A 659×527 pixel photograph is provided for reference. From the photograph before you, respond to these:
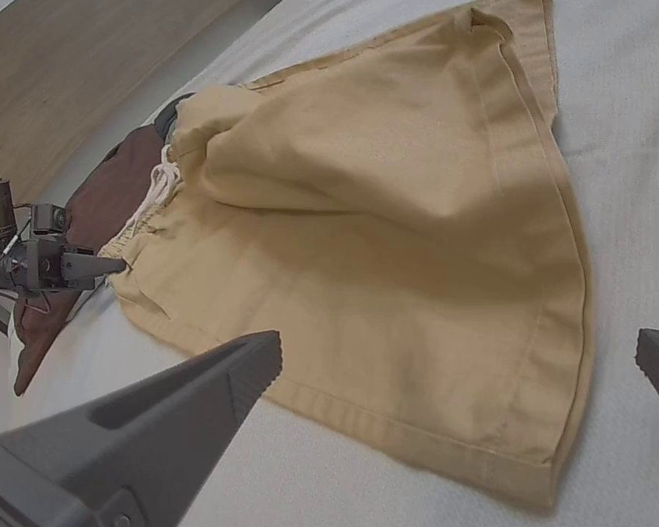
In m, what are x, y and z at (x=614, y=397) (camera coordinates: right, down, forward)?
(0.080, 0.046, 0.096)

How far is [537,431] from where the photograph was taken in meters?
0.107

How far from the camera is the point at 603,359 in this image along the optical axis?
103mm

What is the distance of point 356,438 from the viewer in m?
0.154

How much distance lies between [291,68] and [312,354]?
401mm

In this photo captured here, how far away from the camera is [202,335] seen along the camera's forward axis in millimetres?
263

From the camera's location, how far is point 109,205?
534 millimetres

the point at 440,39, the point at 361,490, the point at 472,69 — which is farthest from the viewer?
the point at 440,39

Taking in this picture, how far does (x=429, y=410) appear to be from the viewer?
137 millimetres

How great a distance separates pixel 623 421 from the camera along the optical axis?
0.091 m

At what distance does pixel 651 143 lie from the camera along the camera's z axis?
11.7 cm

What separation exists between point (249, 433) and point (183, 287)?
0.154 metres

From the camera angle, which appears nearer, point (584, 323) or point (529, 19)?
point (584, 323)

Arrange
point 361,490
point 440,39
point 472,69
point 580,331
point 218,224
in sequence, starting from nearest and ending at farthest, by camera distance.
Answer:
point 580,331, point 361,490, point 472,69, point 440,39, point 218,224

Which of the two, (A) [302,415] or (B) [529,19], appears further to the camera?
(B) [529,19]

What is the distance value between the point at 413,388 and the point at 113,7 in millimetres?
1187

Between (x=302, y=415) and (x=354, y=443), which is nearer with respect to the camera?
(x=354, y=443)

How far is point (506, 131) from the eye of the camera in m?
0.140

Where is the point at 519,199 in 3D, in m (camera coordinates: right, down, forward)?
(0.064, -0.020, 0.120)

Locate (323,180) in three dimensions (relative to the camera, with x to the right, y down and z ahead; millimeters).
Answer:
(-4, -39, 189)

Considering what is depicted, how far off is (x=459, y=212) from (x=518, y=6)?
0.229 m

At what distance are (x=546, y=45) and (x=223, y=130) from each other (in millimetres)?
242

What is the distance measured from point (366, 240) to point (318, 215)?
0.172 feet
